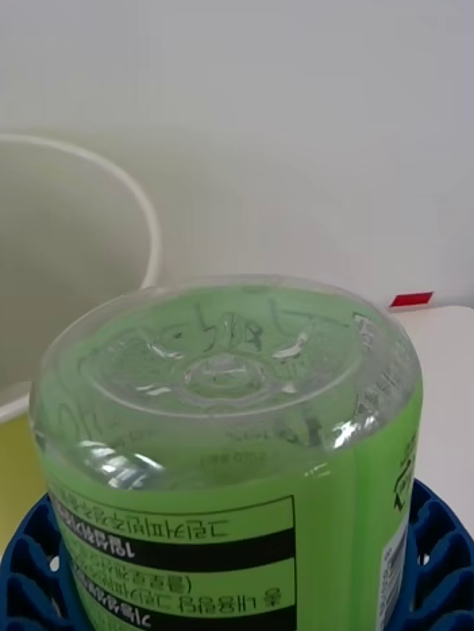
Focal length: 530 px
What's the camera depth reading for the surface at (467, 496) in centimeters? 43.0 cm
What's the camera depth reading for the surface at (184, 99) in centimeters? 33.3 cm
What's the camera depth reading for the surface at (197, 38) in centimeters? 30.5 cm
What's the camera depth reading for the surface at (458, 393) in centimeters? 49.6 cm
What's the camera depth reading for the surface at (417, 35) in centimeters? 33.1 cm
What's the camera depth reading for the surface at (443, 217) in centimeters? 46.9 cm
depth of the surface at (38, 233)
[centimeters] 36.3 cm
